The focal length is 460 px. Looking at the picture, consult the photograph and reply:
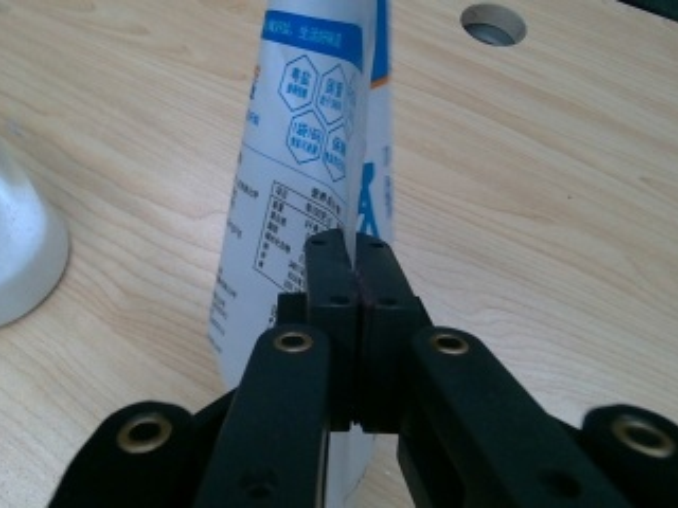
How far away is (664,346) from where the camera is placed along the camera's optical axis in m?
0.25

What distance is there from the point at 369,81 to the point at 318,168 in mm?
28

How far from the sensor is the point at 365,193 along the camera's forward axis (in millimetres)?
123

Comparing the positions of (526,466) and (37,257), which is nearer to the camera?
(526,466)

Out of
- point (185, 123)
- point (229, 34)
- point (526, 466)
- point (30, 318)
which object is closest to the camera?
point (526, 466)

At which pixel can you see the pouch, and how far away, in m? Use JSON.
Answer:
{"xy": [312, 159], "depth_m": 0.121}

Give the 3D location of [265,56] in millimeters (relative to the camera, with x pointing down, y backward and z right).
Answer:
(-53, -122, -20)

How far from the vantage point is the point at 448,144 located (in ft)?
0.97

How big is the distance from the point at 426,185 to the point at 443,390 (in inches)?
8.98

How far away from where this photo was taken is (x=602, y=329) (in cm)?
24.9

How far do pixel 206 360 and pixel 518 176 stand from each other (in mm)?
212

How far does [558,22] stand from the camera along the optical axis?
14.39 inches

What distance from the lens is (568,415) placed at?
8.87 inches

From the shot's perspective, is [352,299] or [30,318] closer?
[352,299]

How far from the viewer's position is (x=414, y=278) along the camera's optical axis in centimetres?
25.0

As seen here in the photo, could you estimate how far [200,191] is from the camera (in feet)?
0.85

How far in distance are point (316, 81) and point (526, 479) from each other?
9.5 cm

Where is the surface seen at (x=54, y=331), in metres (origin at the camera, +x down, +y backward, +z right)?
(0.038, -0.214, -0.139)
